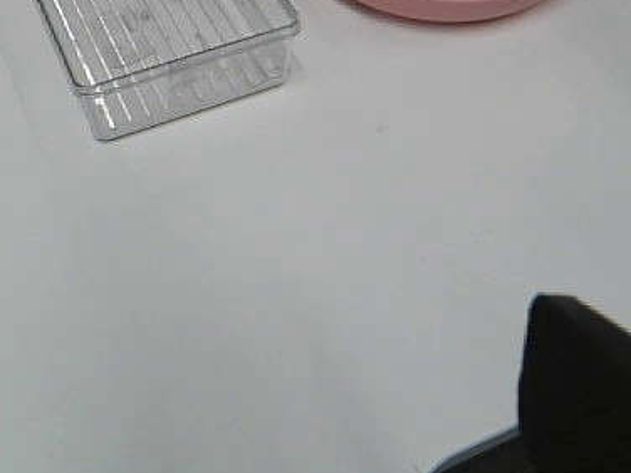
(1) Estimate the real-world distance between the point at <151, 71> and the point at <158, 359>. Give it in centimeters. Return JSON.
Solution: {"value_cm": 15.2}
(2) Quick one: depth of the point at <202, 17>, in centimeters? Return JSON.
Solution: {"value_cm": 52.5}
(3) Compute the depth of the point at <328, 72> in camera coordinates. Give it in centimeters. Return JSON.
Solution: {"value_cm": 50.3}
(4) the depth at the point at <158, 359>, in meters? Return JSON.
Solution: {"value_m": 0.389}
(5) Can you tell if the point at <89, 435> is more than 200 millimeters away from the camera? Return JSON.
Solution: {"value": true}
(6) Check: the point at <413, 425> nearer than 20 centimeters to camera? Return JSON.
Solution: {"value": false}
